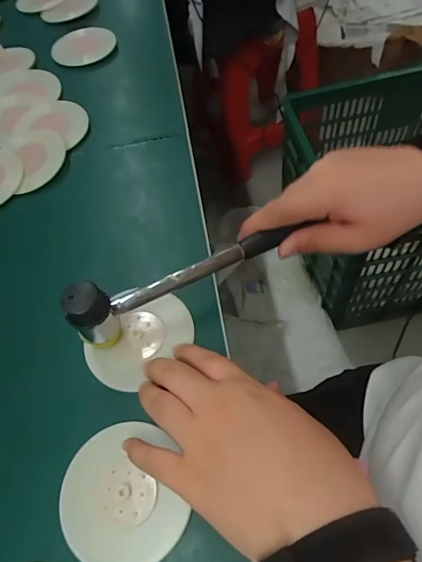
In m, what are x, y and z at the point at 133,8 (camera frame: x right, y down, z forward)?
(-0.117, -0.412, 0.614)

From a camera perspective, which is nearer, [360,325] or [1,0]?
[1,0]

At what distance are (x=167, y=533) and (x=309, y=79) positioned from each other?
4.369 feet

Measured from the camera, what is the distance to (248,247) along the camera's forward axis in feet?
1.039

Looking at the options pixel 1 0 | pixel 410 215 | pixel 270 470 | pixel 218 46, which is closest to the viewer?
pixel 270 470

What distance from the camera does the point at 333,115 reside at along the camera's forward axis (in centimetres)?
102.6

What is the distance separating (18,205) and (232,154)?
1.205m

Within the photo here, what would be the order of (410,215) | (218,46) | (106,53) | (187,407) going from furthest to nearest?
1. (218,46)
2. (106,53)
3. (410,215)
4. (187,407)

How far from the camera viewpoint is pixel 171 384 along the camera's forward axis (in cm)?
25.6

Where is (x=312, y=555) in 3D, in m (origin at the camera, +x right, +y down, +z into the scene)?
(0.044, 0.118, 0.174)

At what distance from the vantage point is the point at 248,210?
1.143 meters

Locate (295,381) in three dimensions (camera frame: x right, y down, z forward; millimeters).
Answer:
(185, 221, 891)

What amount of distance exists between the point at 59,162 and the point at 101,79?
0.530 feet

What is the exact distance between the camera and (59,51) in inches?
21.65

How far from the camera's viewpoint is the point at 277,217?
0.303 meters

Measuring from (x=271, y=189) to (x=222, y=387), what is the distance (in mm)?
1265

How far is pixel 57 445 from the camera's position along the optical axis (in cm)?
30.7

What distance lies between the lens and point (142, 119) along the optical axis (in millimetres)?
472

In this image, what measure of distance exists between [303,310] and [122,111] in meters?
0.648

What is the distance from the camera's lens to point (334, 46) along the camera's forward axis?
136.8 centimetres

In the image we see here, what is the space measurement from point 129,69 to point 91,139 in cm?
13.8

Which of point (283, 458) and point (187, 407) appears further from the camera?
point (187, 407)

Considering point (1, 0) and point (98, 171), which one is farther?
point (1, 0)
